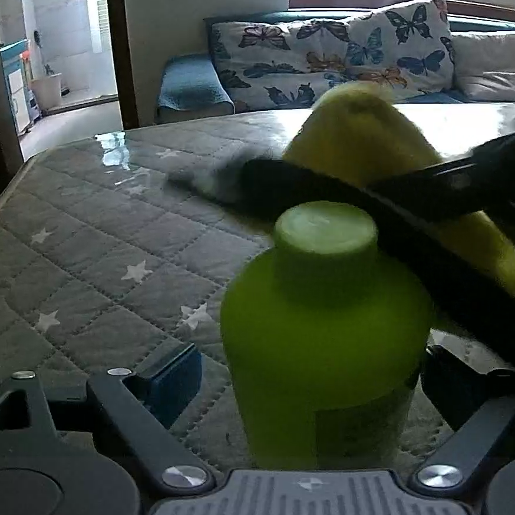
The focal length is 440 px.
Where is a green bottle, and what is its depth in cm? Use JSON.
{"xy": [325, 323], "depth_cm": 11.3}
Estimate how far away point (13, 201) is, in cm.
37.8
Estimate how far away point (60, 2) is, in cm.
300.9
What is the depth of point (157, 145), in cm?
48.0
